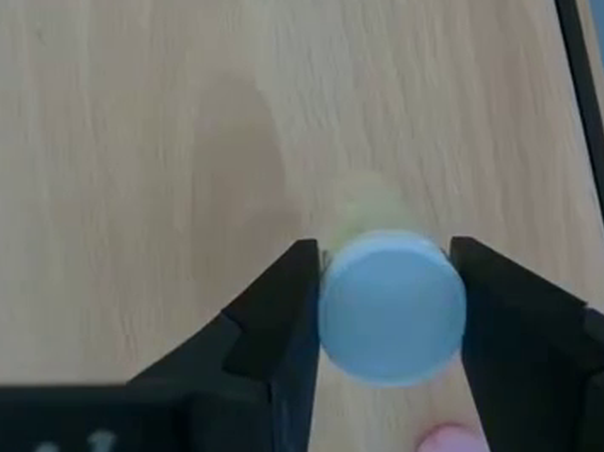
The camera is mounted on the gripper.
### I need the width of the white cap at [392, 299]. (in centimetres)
about 2.4 cm

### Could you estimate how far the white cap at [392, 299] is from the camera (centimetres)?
about 8.8 cm

